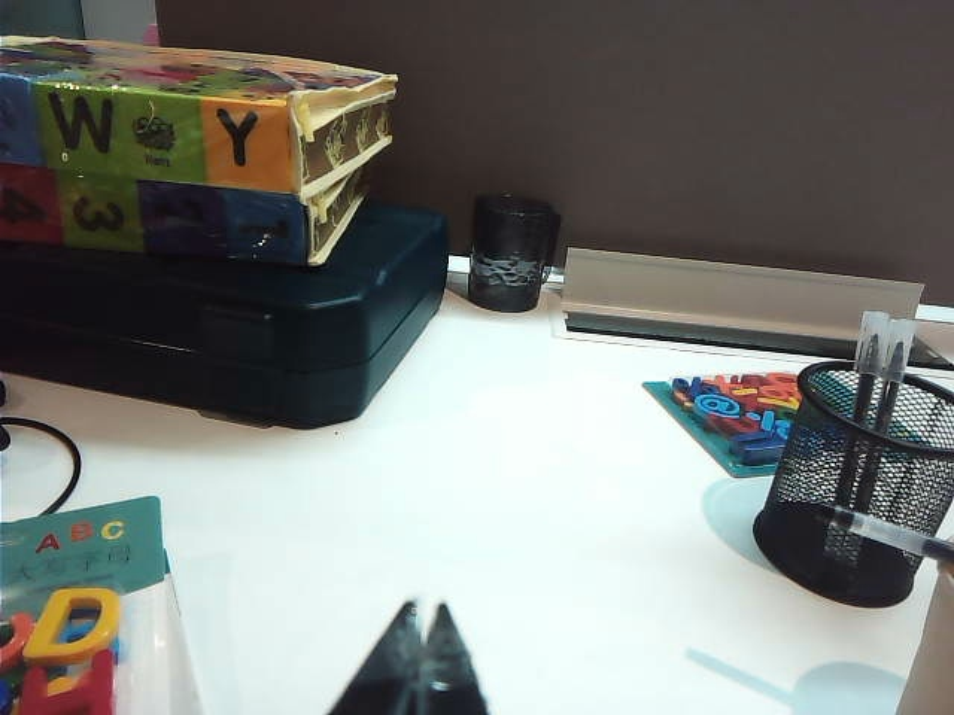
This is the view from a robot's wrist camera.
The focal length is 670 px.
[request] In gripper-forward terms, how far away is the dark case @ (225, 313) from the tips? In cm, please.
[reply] approx. 30.4 cm
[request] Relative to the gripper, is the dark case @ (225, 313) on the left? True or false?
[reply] true
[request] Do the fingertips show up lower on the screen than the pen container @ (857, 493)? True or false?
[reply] true
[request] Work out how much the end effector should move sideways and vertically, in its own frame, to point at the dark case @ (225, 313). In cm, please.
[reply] left 15.2 cm; down 9.4 cm
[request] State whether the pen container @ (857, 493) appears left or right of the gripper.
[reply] right
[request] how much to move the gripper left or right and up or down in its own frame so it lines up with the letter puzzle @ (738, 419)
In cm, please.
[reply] right 18.4 cm; down 19.4 cm
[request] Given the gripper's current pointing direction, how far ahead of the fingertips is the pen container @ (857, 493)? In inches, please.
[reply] approx. 7.6 in
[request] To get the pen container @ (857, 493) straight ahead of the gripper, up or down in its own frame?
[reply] down
